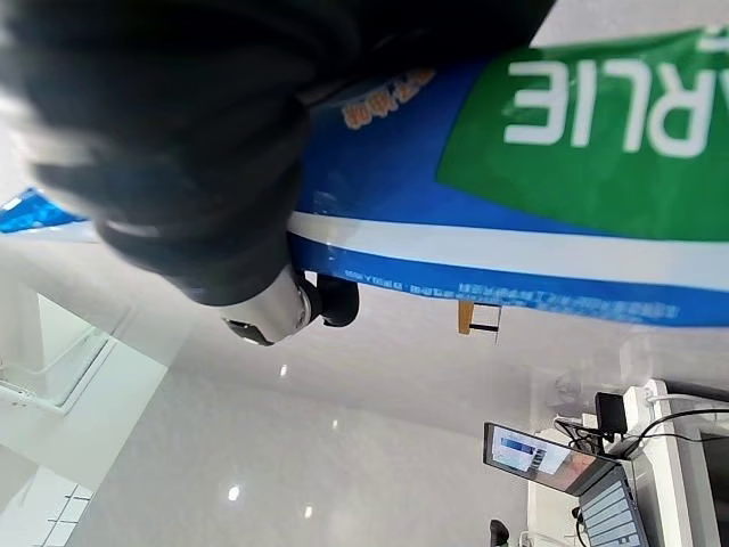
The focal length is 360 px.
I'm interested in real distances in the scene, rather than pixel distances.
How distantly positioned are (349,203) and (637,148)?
74 mm

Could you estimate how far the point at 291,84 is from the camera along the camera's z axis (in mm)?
70

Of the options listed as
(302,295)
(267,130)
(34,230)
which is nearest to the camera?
(267,130)

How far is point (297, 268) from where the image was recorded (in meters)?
0.112

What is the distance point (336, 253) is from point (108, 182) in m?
0.056

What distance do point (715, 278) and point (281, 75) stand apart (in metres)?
0.097

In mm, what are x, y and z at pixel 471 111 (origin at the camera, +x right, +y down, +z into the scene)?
(28, -41, 82)

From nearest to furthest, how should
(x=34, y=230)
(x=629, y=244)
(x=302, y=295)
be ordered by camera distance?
(x=629, y=244) → (x=302, y=295) → (x=34, y=230)

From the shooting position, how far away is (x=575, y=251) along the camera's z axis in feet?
0.330

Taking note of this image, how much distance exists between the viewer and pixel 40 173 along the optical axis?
2.58 inches

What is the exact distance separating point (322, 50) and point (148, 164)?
0.040m

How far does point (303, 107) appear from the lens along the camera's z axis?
77 millimetres

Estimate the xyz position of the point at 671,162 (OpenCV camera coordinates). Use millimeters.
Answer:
(78, -31, 86)

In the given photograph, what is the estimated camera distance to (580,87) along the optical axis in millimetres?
74

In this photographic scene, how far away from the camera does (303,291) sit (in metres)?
0.123

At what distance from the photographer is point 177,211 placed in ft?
0.234

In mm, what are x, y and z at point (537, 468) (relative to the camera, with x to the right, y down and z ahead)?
(480, 450, 903)

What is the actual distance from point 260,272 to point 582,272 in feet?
0.299

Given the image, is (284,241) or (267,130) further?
(284,241)

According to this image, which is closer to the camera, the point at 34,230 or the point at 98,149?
the point at 98,149

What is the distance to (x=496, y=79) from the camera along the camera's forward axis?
8.0 cm

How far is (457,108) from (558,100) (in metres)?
0.021

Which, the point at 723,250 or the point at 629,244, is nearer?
the point at 723,250
